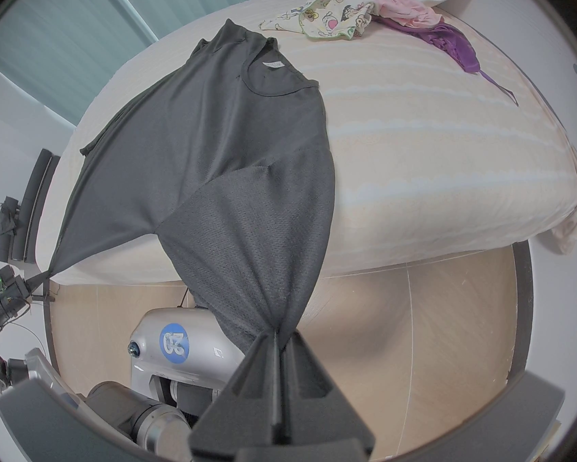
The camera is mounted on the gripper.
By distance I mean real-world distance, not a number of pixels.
the spot at x=215, y=83 → the spot at x=160, y=374 length - 0.650 m
the spot at x=168, y=152 distance from lens - 0.204 m
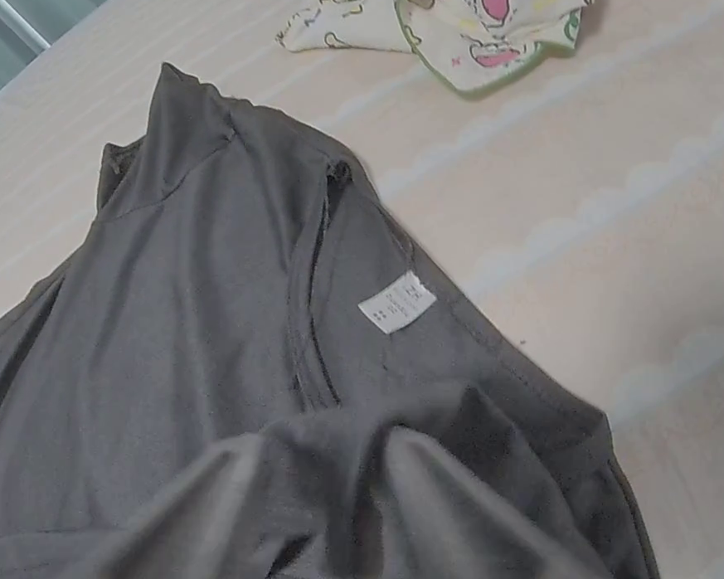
the spot at x=329, y=392 → the spot at x=2, y=309 length - 0.387 m
the spot at x=167, y=191 distance from lens - 0.310 m
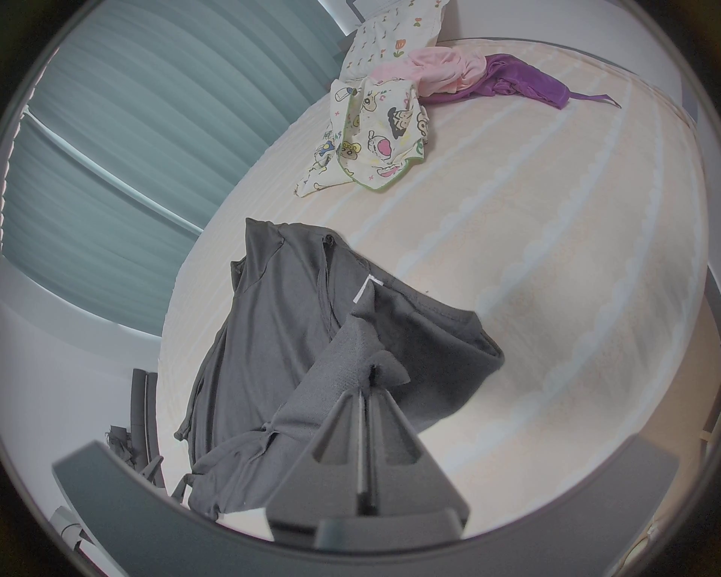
the spot at x=323, y=162 → the spot at x=438, y=382 length - 0.377 m
the spot at x=303, y=357 distance from lens - 0.201 m
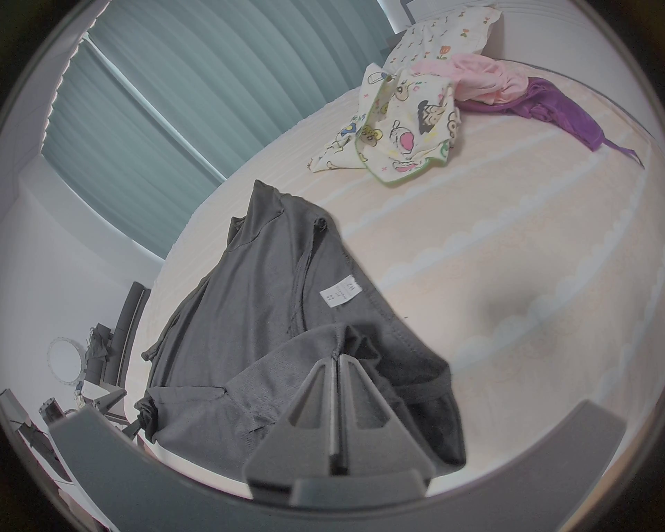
the spot at x=205, y=124 → the spot at x=275, y=298 length - 1.664 m
the spot at x=275, y=298 distance from lens - 0.194 m
